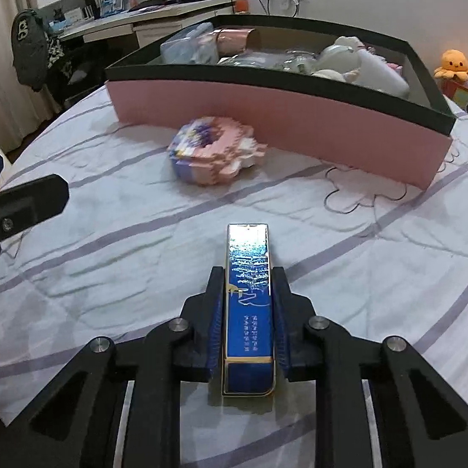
- How wide must the gripper open to fit around the model (centimetres)? Reply in plain English.
- roughly 5.7 cm
- Judging from the image, how far is the model at pixel (215, 155) from the storage box at pixel (293, 119) (centimetres)? Reply in plain English.
- It's about 5.7 cm.
- How far off is the storage box from whoever took this picture (centimetres)? Reply in plain English.
- Roughly 16.1 cm.
